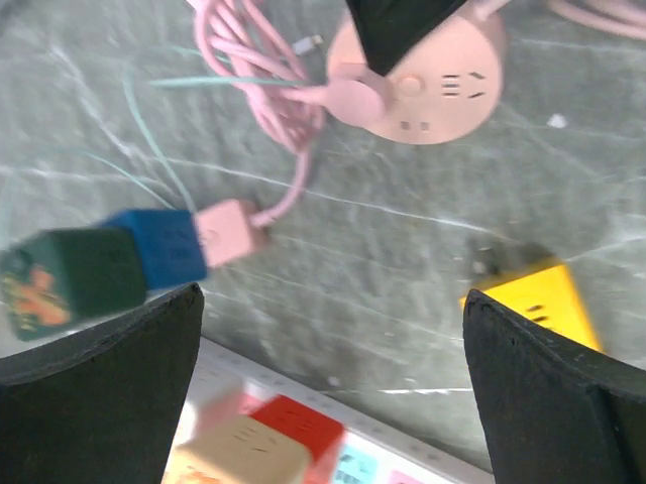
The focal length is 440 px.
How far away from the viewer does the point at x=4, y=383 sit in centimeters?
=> 6.9 cm
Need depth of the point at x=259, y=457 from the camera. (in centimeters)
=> 22.7 cm
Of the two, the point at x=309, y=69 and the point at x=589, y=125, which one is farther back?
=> The point at x=309, y=69
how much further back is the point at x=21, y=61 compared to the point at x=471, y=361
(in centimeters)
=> 34.1 cm
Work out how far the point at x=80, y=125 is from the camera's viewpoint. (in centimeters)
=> 44.3 cm
